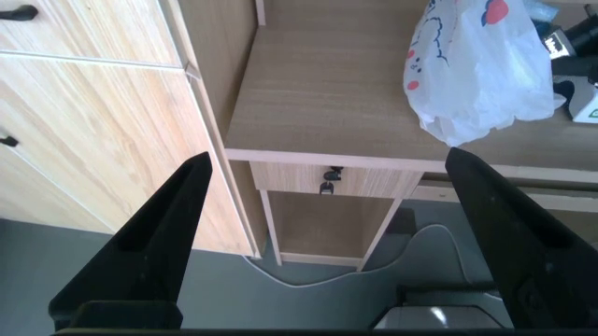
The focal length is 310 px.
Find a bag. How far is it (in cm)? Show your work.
Pixel: (477, 75)
Edge pixels: (404, 73), (551, 73)
Apparent size = 551 − 404 = 147 px
Real size ≈ 18.2 cm
Distance from the camera = focal length × real size ÷ apparent size = 310 × 18.2 ÷ 147 = 38.4 cm
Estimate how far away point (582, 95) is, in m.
0.48
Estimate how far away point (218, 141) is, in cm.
53.9
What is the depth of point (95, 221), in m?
0.96
